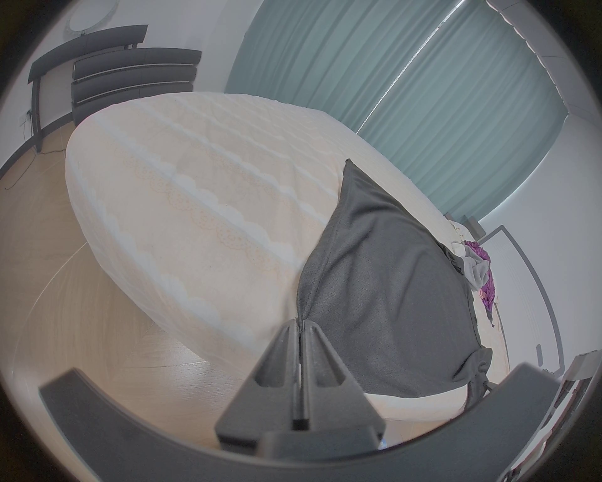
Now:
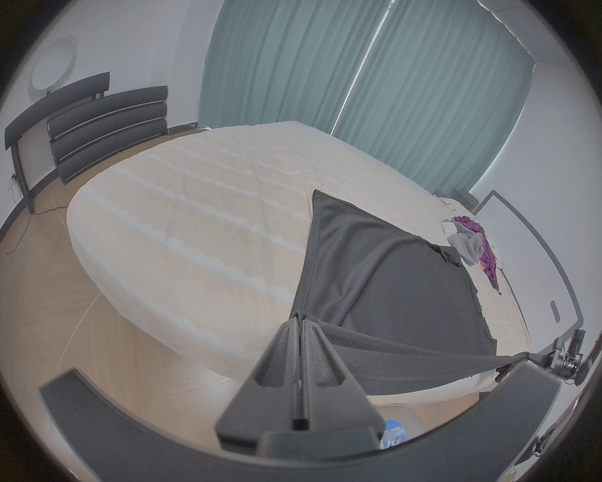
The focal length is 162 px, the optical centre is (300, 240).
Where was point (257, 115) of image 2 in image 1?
[286, 99]
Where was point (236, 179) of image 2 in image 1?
[267, 139]
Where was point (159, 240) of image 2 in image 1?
[164, 174]
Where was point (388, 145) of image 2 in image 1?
[411, 157]
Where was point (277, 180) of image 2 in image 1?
[309, 154]
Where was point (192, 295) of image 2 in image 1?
[192, 247]
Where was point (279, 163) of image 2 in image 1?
[310, 140]
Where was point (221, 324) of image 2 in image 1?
[225, 295]
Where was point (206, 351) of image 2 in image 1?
[194, 330]
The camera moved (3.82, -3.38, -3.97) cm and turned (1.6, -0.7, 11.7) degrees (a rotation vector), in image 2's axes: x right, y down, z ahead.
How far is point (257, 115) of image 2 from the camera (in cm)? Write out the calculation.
Match in image 1: (286, 99)
Lens distortion: too large to triangulate
Depth ≈ 142.9 cm
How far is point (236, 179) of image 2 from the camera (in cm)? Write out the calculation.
Match in image 1: (267, 139)
Lens distortion: too large to triangulate
Depth ≈ 30.7 cm
